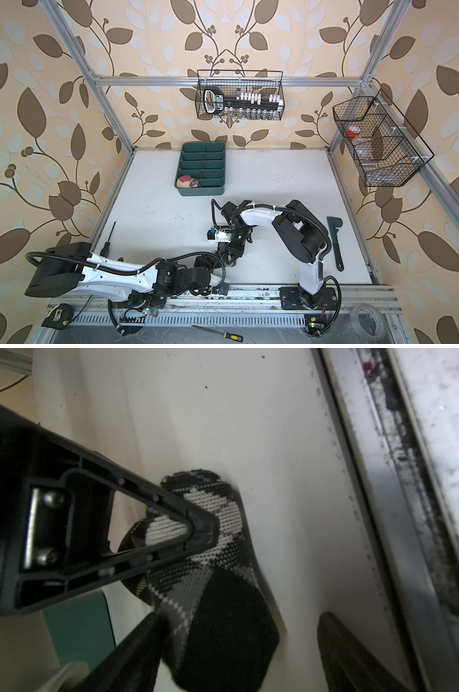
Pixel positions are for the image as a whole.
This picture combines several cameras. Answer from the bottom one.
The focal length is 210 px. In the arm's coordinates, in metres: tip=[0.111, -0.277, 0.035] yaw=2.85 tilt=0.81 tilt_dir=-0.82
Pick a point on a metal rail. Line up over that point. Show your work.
Metal rail: at (394, 514)
Going straight down, the gripper lands at: (240, 626)
Gap right in the picture ≈ 0.052 m
Gap up in the picture ≈ 0.050 m
Picture right, in the arm's axes = (cos(yaw), sin(yaw)) = (cos(2.85), sin(2.85)) = (-0.958, 0.287)
Picture up, in the arm's axes = (-sin(yaw), cos(yaw)) = (-0.287, -0.958)
Move = gap right × picture right + gap up × picture up = 0.052 × (-0.958, 0.287) + 0.050 × (-0.287, -0.958) = (-0.064, -0.033) m
Goal = tip + move = (0.111, -0.277) + (-0.064, -0.033) = (0.047, -0.310) m
Distance to move = √((-0.064)² + (-0.033)²) = 0.072 m
Lined up already (within 0.02 m)? 0.072 ≥ 0.02, so no
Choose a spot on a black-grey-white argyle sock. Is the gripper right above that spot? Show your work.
Black-grey-white argyle sock: at (202, 566)
Going straight down, the gripper lands at: (240, 626)
Gap right in the picture ≈ -0.017 m
Gap up in the picture ≈ 0.024 m
Picture right, in the arm's axes = (cos(yaw), sin(yaw)) = (cos(2.85), sin(2.85)) = (-0.958, 0.287)
Picture up, in the arm's axes = (-sin(yaw), cos(yaw)) = (-0.287, -0.958)
Move = gap right × picture right + gap up × picture up = -0.017 × (-0.958, 0.287) + 0.024 × (-0.287, -0.958) = (0.009, -0.028) m
Goal = tip + move = (0.111, -0.277) + (0.009, -0.028) = (0.120, -0.305) m
Distance to move = √(0.009² + (-0.028)²) = 0.029 m
Lined up (within 0.02 m)? 0.029 ≥ 0.02, so no
